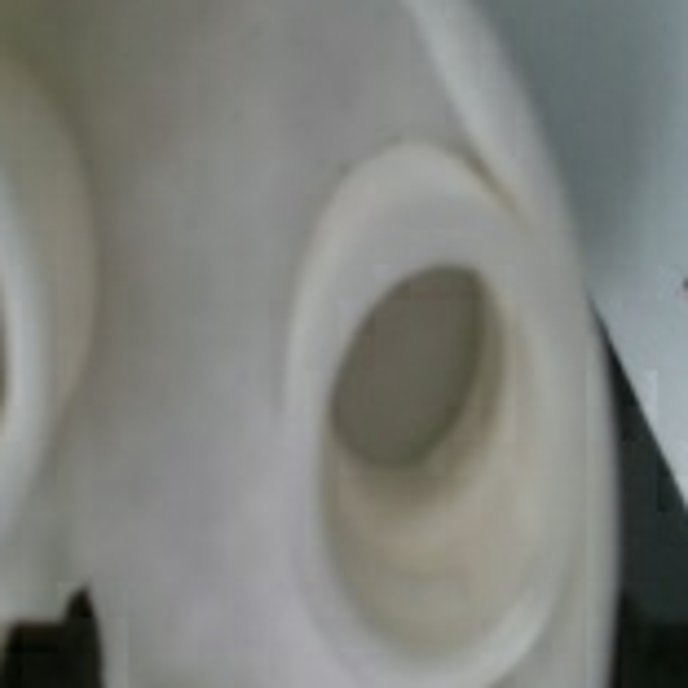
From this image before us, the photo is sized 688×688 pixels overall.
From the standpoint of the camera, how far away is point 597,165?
10.2 centimetres

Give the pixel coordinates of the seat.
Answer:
[209,293]

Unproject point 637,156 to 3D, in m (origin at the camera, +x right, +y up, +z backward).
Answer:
(0.042, 0.015, -0.103)

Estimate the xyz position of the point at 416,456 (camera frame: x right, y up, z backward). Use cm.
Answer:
(1.2, -1.0, -11.4)

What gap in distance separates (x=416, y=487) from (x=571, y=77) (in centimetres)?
4.2

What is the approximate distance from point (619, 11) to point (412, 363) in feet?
0.135

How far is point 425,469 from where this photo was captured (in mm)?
113

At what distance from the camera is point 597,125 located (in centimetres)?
10.1

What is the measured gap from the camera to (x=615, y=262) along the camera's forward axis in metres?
0.105

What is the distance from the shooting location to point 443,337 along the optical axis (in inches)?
4.33

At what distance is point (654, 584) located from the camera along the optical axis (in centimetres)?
11.6

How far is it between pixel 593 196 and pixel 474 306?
0.063 feet

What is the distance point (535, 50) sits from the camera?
0.098m

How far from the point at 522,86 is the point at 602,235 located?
0.060ft

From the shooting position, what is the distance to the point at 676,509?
11.4 cm
